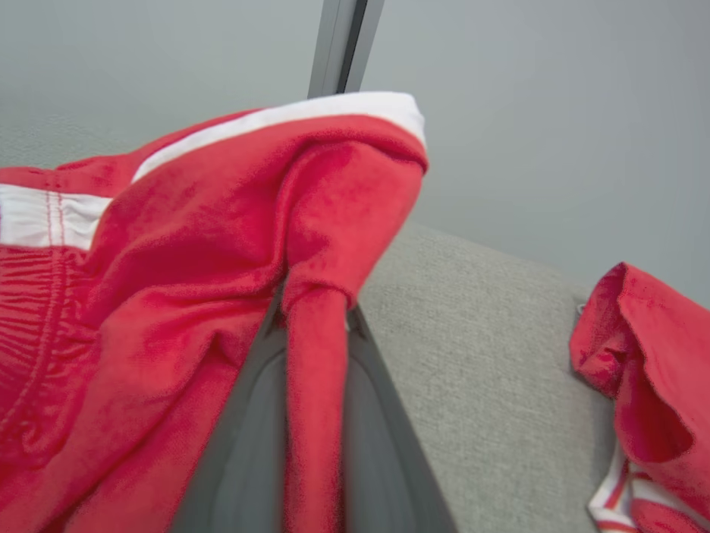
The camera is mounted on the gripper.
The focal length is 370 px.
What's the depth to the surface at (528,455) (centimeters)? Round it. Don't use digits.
sixteen centimetres
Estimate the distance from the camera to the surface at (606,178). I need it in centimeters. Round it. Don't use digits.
forty-nine centimetres
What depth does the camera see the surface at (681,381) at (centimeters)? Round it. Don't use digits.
eighteen centimetres
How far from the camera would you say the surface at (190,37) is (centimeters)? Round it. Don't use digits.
forty-six centimetres
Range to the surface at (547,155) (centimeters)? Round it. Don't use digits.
forty-eight centimetres
